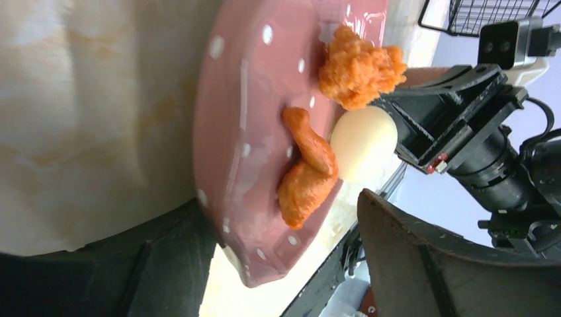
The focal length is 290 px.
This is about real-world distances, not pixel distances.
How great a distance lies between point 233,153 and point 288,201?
0.065 m

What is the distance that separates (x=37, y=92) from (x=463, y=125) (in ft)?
0.858

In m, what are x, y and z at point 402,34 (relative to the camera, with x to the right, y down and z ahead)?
(0.141, -0.149, 0.342)

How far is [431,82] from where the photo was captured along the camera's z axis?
0.260m

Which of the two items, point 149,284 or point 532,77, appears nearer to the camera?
point 149,284

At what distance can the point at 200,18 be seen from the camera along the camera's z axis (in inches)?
4.24

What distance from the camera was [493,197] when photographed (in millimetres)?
275

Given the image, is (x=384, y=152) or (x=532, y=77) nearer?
(x=384, y=152)

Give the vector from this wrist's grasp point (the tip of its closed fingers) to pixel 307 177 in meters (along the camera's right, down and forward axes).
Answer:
(0.012, -0.009, 0.001)

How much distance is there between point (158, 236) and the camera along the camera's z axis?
0.272 ft

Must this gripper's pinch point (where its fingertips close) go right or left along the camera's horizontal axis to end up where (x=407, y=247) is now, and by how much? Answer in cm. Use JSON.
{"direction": "right", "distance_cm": 3.6}

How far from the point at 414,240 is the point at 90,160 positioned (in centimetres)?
10.3

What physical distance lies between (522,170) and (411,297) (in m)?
0.262

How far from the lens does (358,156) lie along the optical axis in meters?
0.202

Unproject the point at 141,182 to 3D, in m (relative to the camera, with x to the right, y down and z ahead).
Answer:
(-0.055, 0.009, 0.110)

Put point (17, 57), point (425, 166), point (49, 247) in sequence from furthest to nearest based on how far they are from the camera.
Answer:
point (425, 166)
point (49, 247)
point (17, 57)

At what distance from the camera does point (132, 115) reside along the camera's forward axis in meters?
0.098

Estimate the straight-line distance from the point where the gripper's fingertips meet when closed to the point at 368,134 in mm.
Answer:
84

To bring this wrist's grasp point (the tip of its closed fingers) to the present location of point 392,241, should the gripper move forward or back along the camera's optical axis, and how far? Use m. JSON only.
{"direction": "back", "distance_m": 0.053}

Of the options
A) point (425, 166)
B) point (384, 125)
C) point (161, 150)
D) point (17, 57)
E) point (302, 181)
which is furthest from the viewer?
point (425, 166)

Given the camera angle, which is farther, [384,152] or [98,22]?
[384,152]

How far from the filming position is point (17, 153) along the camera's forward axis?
7.5cm

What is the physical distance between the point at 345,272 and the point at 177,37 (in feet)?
1.580

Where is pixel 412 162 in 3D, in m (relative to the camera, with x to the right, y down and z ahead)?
(0.112, 0.004, 0.252)

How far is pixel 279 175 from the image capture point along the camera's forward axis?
0.488ft

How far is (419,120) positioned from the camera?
0.245m
